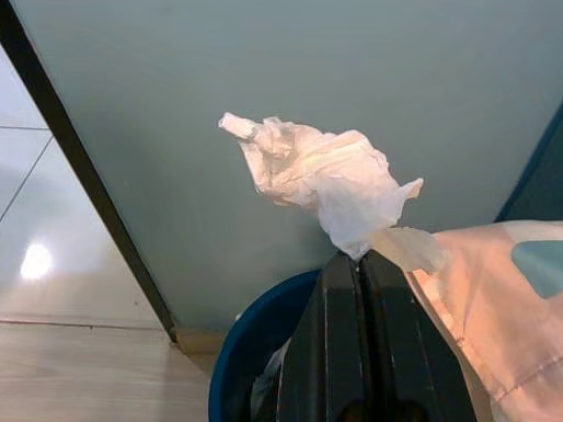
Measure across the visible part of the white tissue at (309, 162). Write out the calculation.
Actual size: about 4.8 cm
Edge pixels: (249, 119), (394, 223)
Size in the image = sqrt((394 - 249)^2 + (223 - 119)^2) = 178 px
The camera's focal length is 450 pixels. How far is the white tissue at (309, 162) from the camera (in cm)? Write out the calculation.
Distance from the camera = focal length * actual size / size in the image = 450 * 4.8 / 178 = 12.1 cm
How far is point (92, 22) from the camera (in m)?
0.330
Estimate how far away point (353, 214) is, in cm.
11.1
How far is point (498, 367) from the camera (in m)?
0.249
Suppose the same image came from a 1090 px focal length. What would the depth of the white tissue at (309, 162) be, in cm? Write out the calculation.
Distance from the camera = focal length * actual size / size in the image = 1090 * 4.8 / 178 = 29.4 cm
